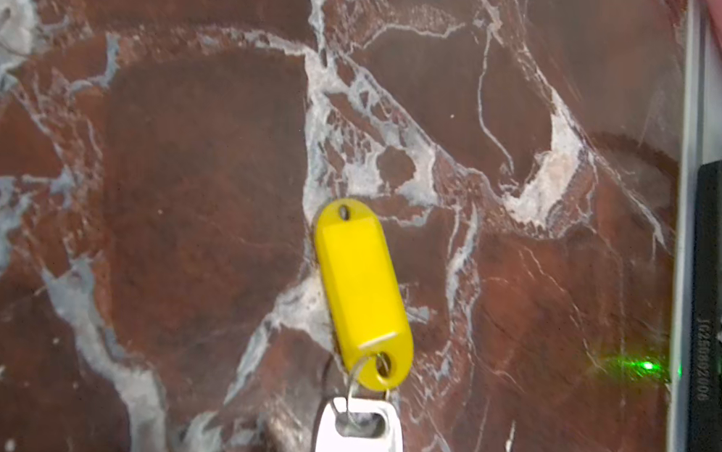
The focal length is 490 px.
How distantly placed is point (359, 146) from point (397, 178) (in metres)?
0.016

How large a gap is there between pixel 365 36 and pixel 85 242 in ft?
0.333

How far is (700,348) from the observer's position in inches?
8.76

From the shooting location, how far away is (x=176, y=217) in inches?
4.33

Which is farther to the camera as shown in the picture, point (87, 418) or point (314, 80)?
point (314, 80)

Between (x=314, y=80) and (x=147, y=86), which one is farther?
(x=314, y=80)

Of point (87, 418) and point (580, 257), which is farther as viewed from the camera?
point (580, 257)

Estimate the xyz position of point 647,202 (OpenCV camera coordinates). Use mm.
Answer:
(127, -10, 234)

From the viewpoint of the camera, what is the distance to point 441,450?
142 mm

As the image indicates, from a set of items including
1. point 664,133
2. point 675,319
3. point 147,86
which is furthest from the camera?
point 664,133

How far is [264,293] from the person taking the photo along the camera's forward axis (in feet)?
0.392

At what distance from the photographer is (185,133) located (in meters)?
0.115

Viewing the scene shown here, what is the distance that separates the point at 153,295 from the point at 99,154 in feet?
0.103

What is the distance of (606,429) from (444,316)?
0.082m

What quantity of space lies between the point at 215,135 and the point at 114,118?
0.024 meters

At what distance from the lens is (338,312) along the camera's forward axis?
12.7 centimetres

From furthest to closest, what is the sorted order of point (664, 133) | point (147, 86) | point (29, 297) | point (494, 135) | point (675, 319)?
point (664, 133), point (675, 319), point (494, 135), point (147, 86), point (29, 297)

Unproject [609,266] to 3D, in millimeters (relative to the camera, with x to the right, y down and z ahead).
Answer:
(97, 15, 206)

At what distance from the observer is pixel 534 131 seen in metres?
0.196

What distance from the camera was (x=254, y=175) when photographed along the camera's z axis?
124mm

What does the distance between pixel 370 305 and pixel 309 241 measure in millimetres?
23

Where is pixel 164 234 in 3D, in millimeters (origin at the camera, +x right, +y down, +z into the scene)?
(-45, 2, 108)

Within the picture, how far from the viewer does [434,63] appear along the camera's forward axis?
171 mm
